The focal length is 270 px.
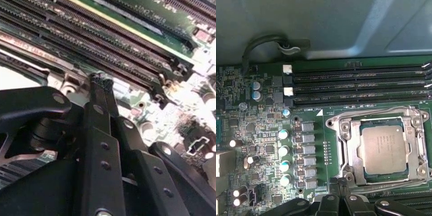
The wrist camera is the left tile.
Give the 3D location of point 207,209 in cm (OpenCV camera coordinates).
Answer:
(3.6, 3.7, 10.1)

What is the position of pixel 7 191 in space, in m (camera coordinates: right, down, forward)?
(-0.026, 0.021, 0.066)

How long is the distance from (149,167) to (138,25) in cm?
6.4

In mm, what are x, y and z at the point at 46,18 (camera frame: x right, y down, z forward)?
(-32, -47, 136)

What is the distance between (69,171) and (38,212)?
2.0 centimetres

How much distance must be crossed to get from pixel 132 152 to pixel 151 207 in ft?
0.086

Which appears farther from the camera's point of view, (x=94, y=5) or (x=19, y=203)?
(x=94, y=5)

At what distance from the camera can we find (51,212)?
0.066 metres

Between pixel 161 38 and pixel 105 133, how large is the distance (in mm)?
52

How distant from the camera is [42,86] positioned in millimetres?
114

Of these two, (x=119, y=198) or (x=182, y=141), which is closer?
(x=119, y=198)

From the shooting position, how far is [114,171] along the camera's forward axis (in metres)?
0.084

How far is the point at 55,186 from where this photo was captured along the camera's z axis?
7.5 cm

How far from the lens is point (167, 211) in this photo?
7.7 centimetres

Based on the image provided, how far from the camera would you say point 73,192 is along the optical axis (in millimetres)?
75

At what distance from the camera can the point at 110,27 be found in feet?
0.464

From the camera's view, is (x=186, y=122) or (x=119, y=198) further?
(x=186, y=122)

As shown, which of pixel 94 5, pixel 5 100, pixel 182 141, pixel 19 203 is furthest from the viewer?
pixel 182 141

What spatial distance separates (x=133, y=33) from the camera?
13.9 centimetres

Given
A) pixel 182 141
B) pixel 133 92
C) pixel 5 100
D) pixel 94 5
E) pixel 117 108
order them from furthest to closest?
pixel 182 141, pixel 133 92, pixel 117 108, pixel 94 5, pixel 5 100

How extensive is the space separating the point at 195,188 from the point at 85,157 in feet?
0.160

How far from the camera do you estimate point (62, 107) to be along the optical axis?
0.109 metres

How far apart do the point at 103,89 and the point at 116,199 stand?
0.082 metres
